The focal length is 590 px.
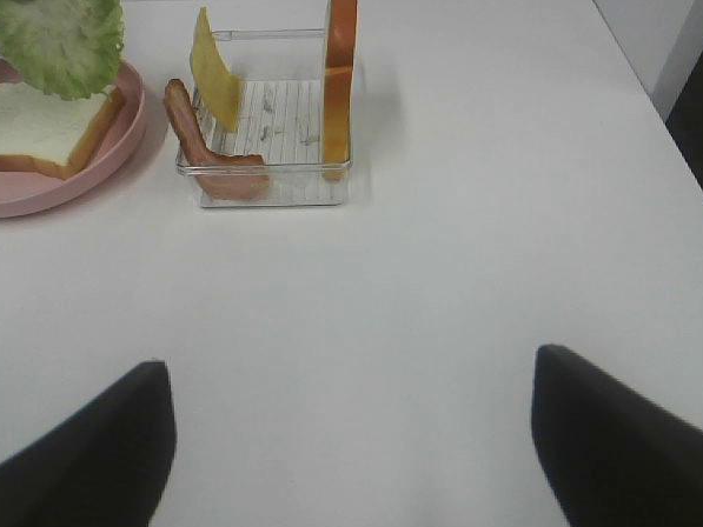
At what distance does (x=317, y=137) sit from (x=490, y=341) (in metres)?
0.244

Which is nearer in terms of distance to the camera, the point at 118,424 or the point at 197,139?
the point at 118,424

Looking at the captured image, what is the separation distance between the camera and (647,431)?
86mm

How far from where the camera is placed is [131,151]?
0.495 m

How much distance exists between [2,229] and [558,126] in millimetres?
474

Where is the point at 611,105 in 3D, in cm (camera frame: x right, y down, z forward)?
(24.0, -14.6, 54.5)

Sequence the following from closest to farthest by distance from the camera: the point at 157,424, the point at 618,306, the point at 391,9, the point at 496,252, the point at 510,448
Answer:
the point at 157,424 < the point at 510,448 < the point at 618,306 < the point at 496,252 < the point at 391,9

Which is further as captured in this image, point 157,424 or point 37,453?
point 157,424

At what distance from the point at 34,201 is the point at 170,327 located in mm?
157

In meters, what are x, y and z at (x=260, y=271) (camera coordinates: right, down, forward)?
(-0.067, 0.006, 0.433)

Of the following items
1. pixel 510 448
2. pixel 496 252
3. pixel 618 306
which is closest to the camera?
pixel 510 448

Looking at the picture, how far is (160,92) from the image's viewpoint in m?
0.568

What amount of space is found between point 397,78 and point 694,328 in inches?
13.41

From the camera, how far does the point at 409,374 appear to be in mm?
379

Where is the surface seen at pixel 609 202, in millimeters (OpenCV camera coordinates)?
(204, -48, 469)

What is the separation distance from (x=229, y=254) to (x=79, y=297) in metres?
0.108

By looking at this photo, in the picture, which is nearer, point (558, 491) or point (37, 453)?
point (37, 453)

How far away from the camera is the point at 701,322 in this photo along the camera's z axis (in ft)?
1.316

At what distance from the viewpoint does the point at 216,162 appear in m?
0.456

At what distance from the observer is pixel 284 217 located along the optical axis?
0.467m

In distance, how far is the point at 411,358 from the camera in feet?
1.267

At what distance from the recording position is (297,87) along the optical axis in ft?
1.867

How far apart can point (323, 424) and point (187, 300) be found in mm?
135
